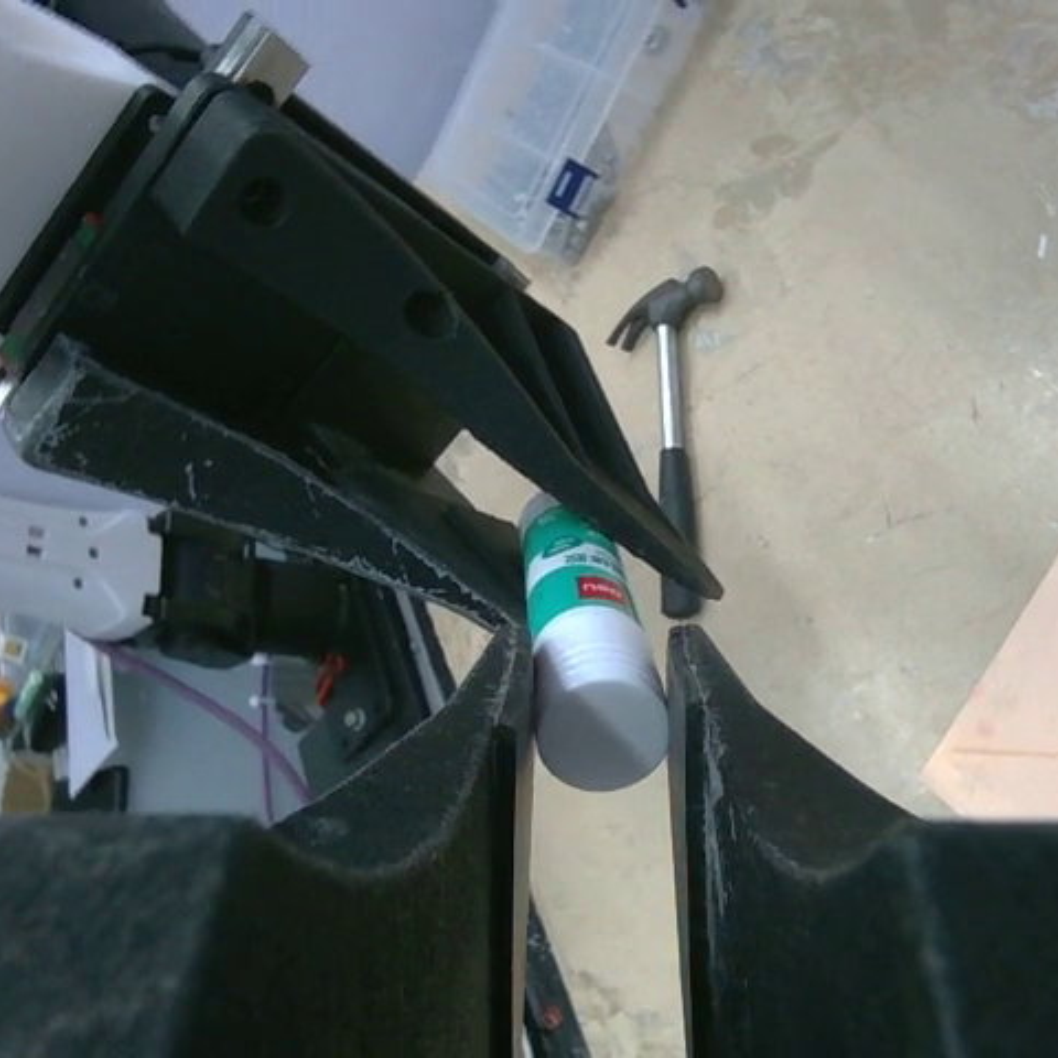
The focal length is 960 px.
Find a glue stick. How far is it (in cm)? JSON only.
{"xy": [600, 706], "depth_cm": 13.7}
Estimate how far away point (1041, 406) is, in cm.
34.8
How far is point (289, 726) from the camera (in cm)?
68.3
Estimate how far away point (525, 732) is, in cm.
12.3
